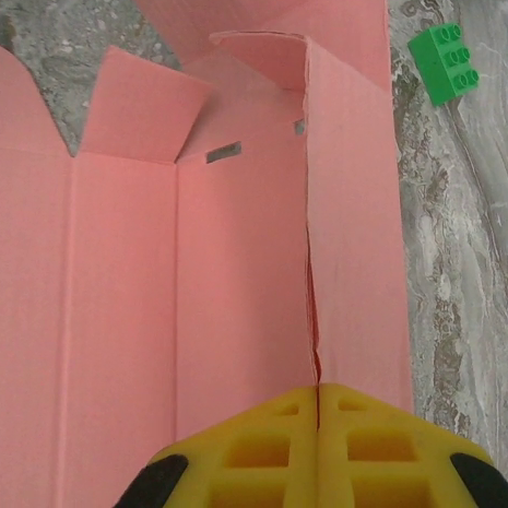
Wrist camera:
Does the width of the green block at (440, 55) exceed 60 millimeters? nope
Depth of the green block at (440, 55) from the viewer? 279 millimeters
